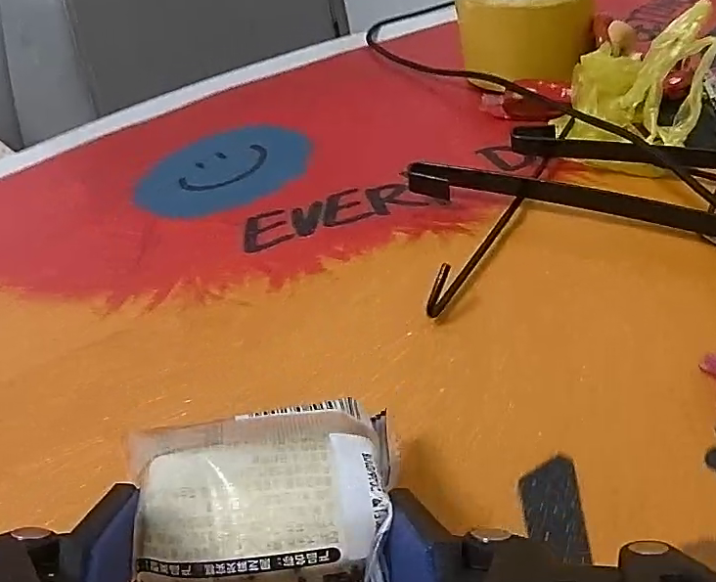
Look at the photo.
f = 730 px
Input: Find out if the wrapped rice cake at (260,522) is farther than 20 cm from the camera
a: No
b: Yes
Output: a
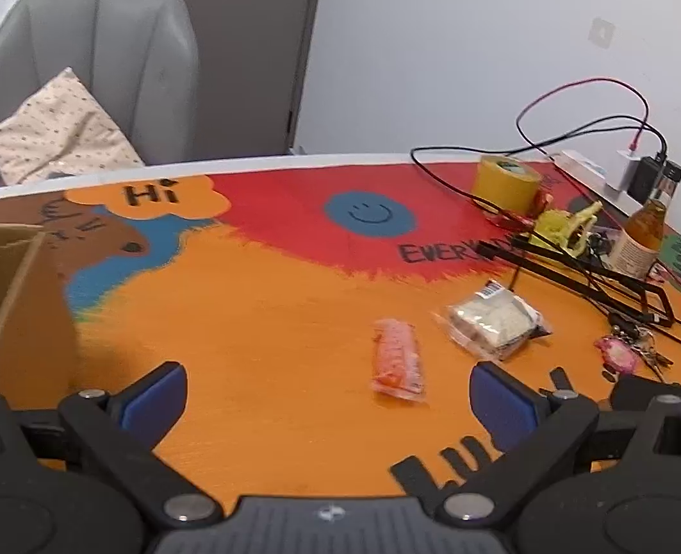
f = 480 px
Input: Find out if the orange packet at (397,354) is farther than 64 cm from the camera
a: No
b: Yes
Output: a
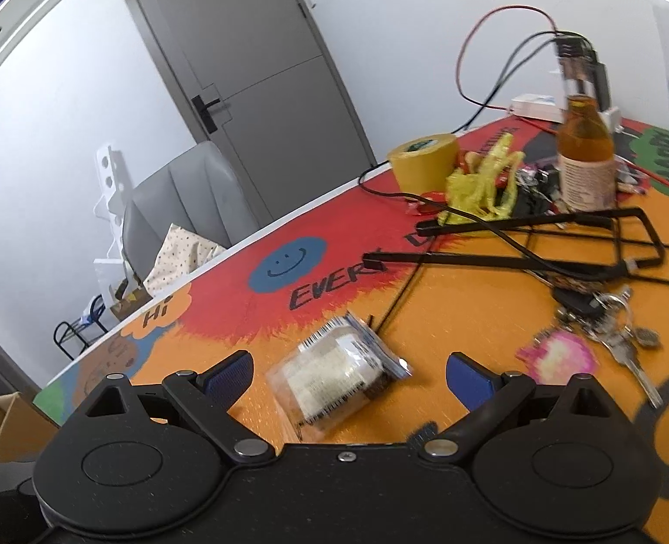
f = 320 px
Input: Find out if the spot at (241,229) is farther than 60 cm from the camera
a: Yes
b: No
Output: a
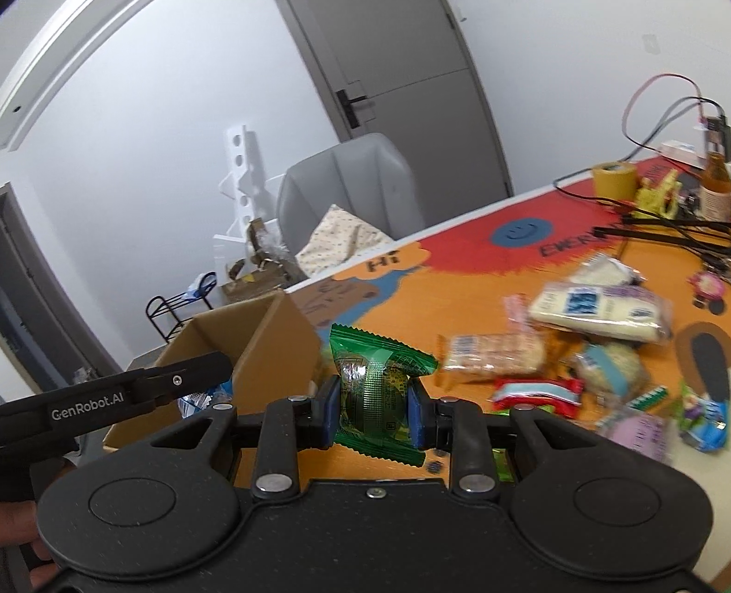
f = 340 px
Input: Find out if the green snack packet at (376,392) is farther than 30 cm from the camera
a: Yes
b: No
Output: b
